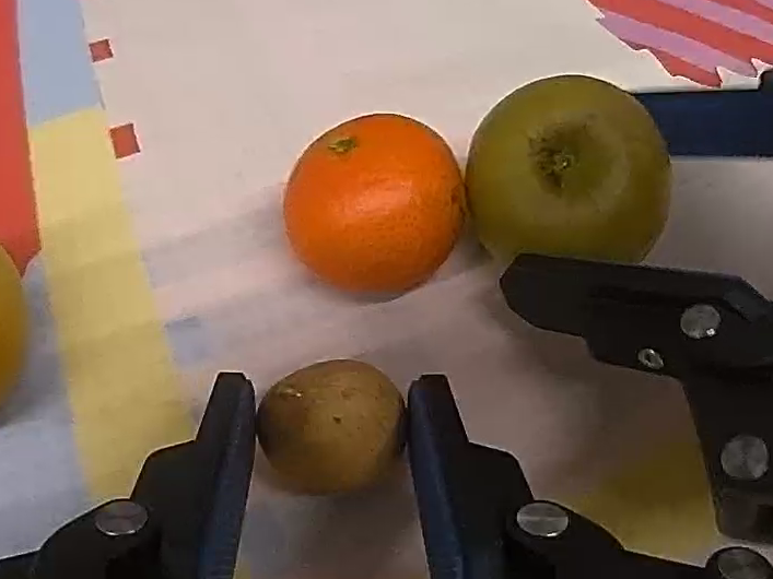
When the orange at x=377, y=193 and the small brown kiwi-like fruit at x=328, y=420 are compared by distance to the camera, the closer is the small brown kiwi-like fruit.
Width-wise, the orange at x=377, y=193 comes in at 39 millimetres.
